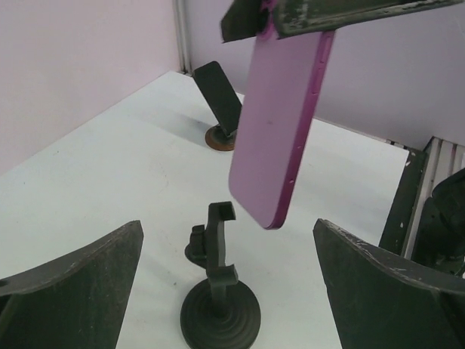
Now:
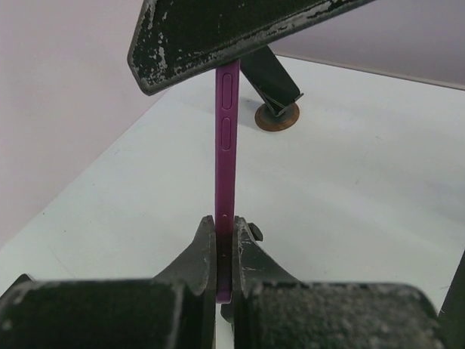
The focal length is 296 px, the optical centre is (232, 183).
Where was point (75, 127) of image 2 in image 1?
[12, 120]
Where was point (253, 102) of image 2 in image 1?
[203, 124]
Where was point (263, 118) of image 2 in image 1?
[213, 138]
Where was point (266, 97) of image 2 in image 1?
[220, 118]
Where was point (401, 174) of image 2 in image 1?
[328, 195]
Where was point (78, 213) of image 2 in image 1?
[2, 213]
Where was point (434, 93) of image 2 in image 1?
[350, 136]
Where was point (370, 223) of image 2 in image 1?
[305, 232]
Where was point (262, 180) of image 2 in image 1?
[211, 192]
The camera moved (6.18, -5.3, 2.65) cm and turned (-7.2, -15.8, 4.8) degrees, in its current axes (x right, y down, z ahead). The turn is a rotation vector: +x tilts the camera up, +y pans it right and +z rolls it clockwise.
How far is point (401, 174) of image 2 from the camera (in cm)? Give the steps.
Match in image 1: (328, 195)
Lens distortion: small
With the camera's turn undone = (328, 195) rotated by (7.2, 15.8, -4.8) degrees = (430, 143)
Shift in y = 143 − 174 = -31 px
Pixels from centre = 143 − 183 = -40 px
Depth = (focal length × move down − pixels from centre × move ahead) ÷ shift = (296 × (-5.3) − (-40) × 2.65) ÷ (-31) = (-1568.8 − (-106)) ÷ (-31) = -1462.8 ÷ (-31) = 47.2 cm
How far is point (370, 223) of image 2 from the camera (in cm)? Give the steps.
Match in image 1: (305, 232)
Lens distortion: small
With the camera's turn undone = (305, 232) rotated by (7.2, 15.8, -4.8) degrees = (402, 187)
Shift in y = 187 − 223 = -36 px
Pixels from centre = 187 − 183 = 4 px
Depth = (focal length × move down − pixels from centre × move ahead) ÷ shift = (296 × (-5.3) − 4 × 2.65) ÷ (-36) = (-1568.8 − 10.6) ÷ (-36) = -1579.4 ÷ (-36) = 43.9 cm
